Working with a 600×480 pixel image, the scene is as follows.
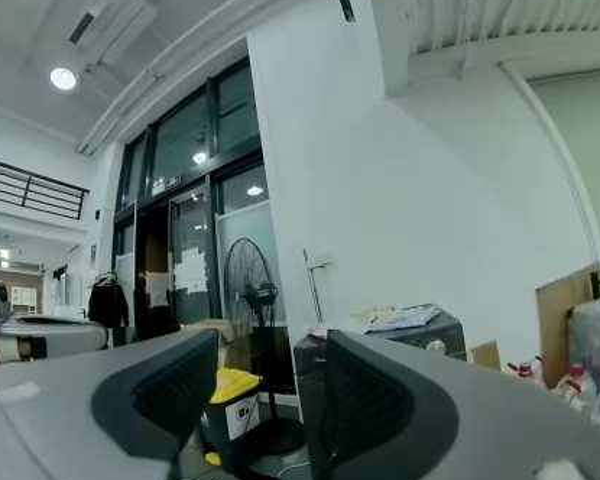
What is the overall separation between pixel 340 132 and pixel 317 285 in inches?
47.23

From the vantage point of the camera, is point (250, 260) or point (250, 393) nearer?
point (250, 393)

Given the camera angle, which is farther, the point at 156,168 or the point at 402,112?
the point at 156,168

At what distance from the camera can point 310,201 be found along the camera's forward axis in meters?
1.654

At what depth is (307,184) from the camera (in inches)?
66.21

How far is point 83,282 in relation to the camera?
10.364 ft

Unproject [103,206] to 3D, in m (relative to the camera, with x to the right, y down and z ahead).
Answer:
(-3.696, -0.614, 3.127)

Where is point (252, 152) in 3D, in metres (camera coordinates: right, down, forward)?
(-0.502, -0.949, 2.212)

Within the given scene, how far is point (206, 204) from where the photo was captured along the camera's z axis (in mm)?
2348

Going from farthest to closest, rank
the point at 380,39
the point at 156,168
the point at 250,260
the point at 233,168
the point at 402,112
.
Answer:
the point at 156,168 → the point at 233,168 → the point at 250,260 → the point at 402,112 → the point at 380,39

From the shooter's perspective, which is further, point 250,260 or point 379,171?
point 250,260

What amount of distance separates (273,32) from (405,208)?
2736 millimetres

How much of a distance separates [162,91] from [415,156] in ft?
13.026

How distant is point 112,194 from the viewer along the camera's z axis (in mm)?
3311

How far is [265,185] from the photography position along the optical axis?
7.438 feet

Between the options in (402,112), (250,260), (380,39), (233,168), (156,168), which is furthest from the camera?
(156,168)

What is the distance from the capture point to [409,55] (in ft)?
4.534

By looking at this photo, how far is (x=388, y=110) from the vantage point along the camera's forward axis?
1519mm

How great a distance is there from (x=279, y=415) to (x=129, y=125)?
5.115 m

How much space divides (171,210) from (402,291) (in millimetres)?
2768

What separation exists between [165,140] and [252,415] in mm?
4061

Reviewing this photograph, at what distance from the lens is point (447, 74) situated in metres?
1.351

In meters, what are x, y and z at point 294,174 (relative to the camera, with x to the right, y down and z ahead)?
(-0.041, -0.536, 1.735)
